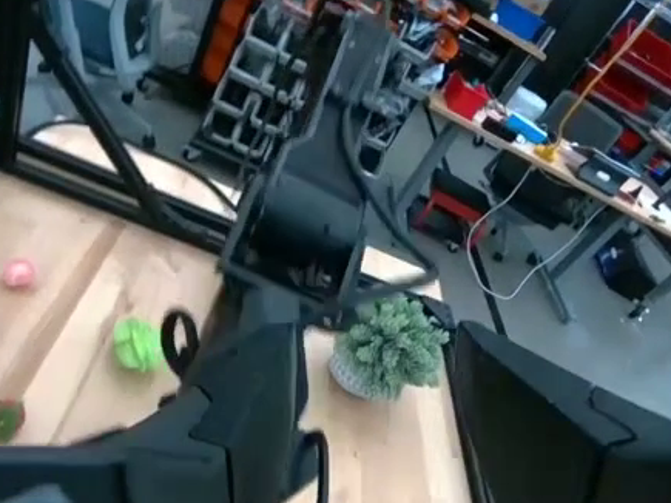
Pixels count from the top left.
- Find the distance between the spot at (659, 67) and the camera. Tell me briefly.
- The spot at (659, 67) sits about 4.67 m away.
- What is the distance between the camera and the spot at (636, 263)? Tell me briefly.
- Approximately 3.67 m.
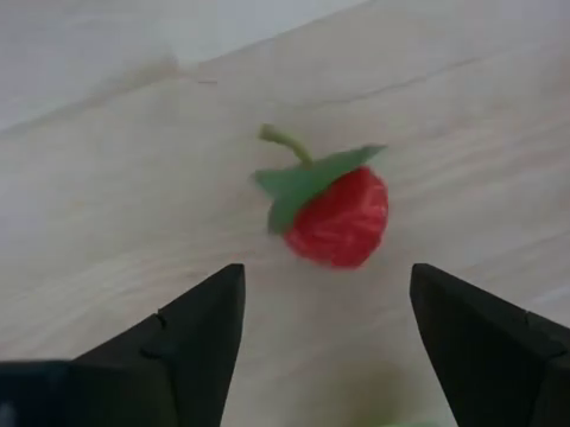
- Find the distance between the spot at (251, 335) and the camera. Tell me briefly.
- The spot at (251, 335) sits about 0.13 m away.
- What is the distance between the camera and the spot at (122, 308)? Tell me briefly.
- Approximately 0.13 m.
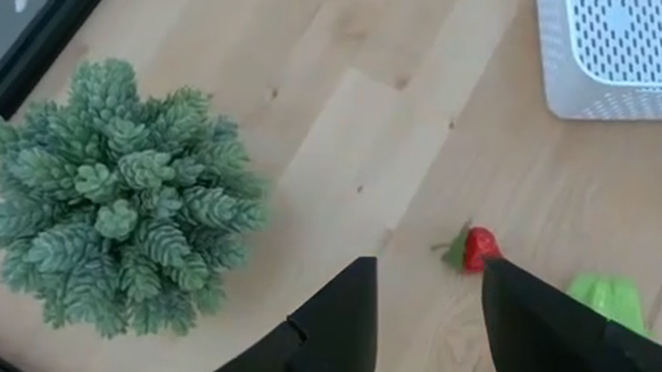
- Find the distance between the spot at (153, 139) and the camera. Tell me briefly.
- The spot at (153, 139) sits about 0.27 m away.
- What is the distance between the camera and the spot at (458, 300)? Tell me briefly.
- Approximately 0.34 m.
